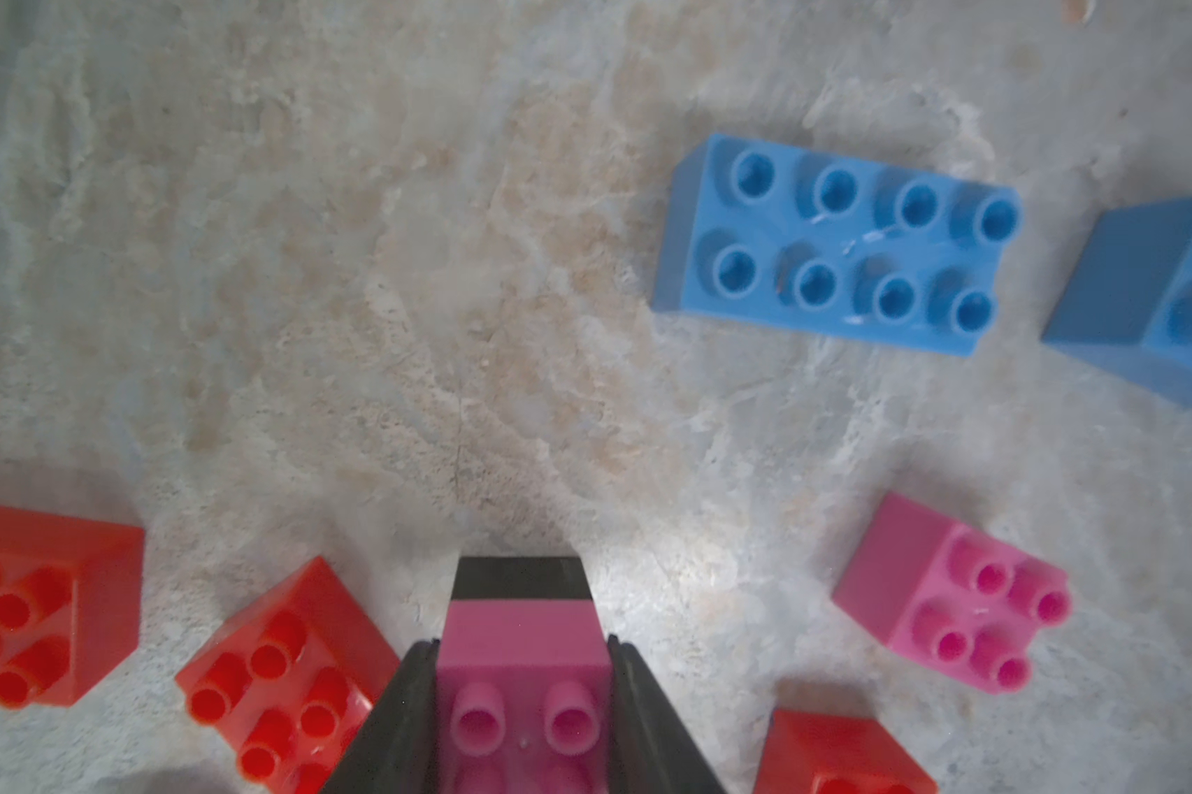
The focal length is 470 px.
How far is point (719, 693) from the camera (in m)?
0.12
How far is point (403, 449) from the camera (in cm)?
10.7
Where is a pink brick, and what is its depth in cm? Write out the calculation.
Pixel: (949, 594)
Edges: (923, 665), (984, 534)
Apparent size = √((984 - 923)² + (665 - 534)²) = 145 px
Actual size ≈ 3.0 cm
Depth = focal length · actual size / apparent size = 470 · 3.0 / 145 = 9.7 cm
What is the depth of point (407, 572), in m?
0.11
